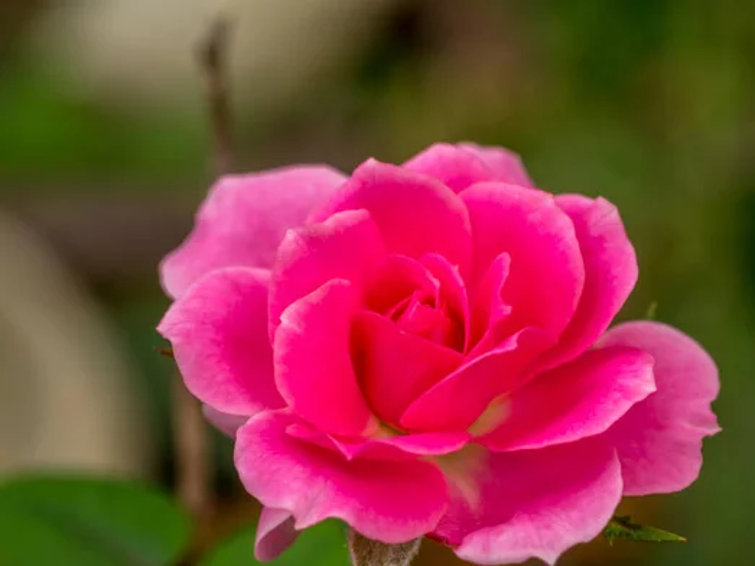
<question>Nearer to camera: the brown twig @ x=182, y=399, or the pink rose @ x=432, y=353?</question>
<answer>The pink rose.</answer>
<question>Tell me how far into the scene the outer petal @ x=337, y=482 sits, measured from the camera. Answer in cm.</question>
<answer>17.6 centimeters.</answer>
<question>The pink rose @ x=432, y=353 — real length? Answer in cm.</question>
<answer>6.3 centimeters.</answer>
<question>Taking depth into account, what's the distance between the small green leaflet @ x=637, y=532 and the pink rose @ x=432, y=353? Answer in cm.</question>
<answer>2.9 centimeters.</answer>
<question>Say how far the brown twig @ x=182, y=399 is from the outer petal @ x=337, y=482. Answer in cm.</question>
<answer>11.1 centimeters.</answer>
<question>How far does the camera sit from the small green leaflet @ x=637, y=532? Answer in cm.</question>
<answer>17.7 centimeters.</answer>
